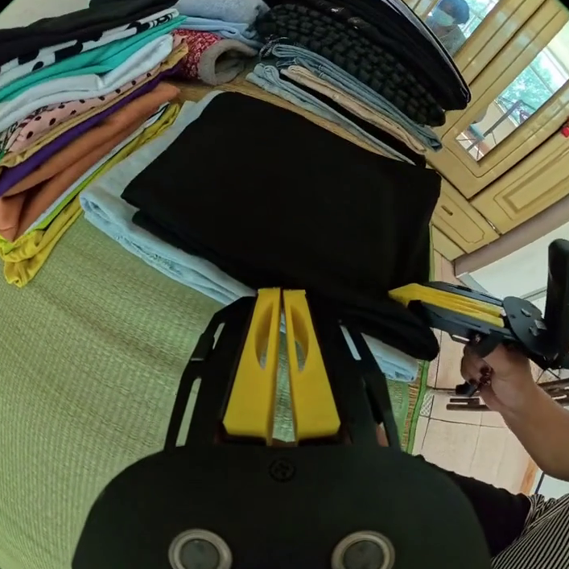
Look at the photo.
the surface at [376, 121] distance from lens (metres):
0.453
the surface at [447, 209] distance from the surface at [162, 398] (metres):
1.665
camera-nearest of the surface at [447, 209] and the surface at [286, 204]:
surface at [286, 204]
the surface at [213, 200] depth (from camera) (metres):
0.242
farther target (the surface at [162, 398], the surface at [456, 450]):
surface at [456, 450]
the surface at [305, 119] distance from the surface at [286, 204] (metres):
0.230
